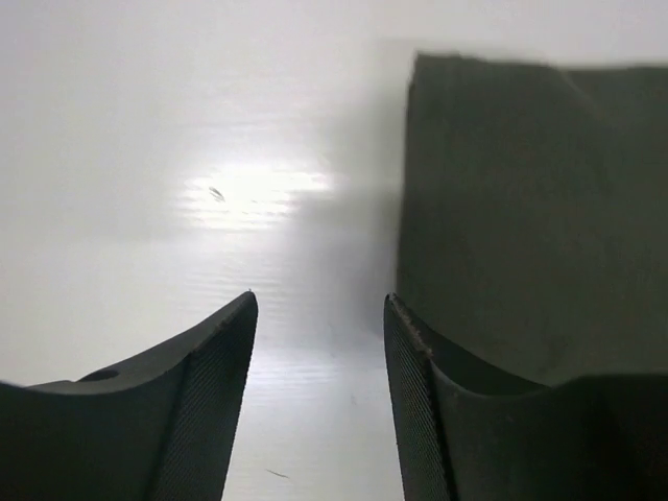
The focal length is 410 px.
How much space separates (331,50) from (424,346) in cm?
15.7

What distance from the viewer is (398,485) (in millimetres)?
240

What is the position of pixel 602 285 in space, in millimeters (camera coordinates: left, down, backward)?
(-138, 16, -209)

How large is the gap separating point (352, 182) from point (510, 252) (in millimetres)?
88

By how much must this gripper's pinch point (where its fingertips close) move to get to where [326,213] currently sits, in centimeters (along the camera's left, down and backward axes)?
(-0.2, -3.8, -6.1)

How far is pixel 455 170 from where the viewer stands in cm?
20.2

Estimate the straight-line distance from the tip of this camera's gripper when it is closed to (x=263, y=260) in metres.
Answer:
0.076

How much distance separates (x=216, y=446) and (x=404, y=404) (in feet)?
0.158

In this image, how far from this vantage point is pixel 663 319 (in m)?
0.209

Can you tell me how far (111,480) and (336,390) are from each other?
0.178m

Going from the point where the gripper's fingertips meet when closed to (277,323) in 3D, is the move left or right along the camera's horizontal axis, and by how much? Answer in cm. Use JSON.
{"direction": "left", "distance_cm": 2.5}

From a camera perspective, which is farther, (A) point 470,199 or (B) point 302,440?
(B) point 302,440

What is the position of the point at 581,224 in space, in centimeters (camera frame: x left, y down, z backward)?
(-12.4, -1.5, -20.3)

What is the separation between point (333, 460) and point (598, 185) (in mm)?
206

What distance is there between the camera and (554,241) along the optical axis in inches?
8.09

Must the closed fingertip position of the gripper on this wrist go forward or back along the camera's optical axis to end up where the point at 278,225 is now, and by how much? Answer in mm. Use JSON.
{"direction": "forward", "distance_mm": 63}

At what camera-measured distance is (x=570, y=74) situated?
191 mm

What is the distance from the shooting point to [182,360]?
0.086 meters

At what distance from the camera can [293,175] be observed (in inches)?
8.17

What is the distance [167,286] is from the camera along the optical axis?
223 millimetres

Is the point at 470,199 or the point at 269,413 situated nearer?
the point at 470,199

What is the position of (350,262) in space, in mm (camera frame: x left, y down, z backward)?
(-8, 4, -215)

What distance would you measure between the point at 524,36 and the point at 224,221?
6.71 inches

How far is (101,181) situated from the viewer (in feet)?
0.699
